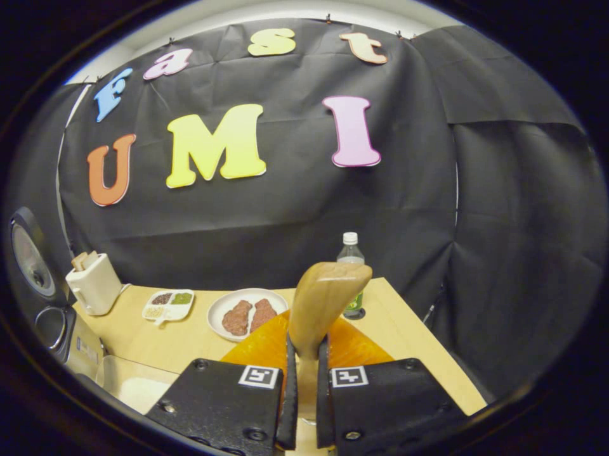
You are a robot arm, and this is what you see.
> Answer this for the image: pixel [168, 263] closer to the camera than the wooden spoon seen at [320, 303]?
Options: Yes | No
No
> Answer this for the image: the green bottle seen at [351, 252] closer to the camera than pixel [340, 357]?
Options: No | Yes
No
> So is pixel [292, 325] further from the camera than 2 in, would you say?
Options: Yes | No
Yes
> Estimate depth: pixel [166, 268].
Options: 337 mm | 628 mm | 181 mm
628 mm
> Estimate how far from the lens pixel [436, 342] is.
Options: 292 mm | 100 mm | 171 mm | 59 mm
292 mm
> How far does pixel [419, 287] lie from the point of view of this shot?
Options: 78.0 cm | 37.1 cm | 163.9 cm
78.0 cm
